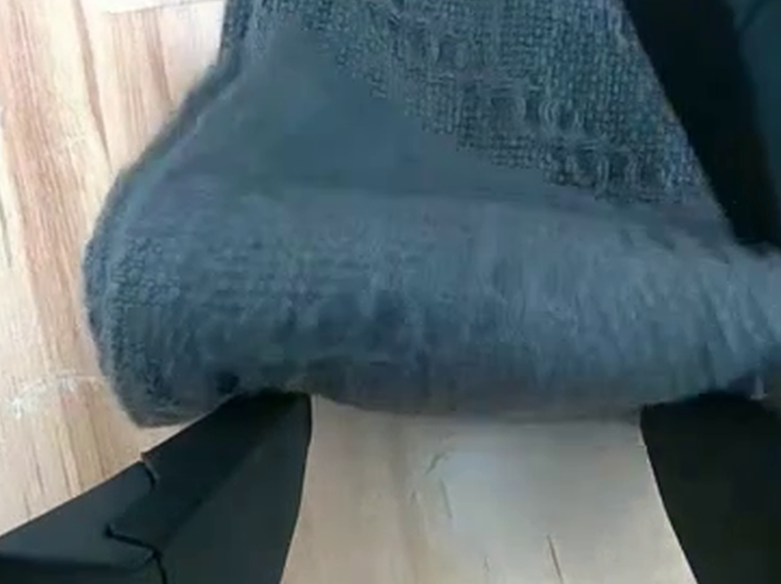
What is the distance that the fingertips are from the towel at pixel column 446, row 217?
Answer: 0.031 meters in a straight line.
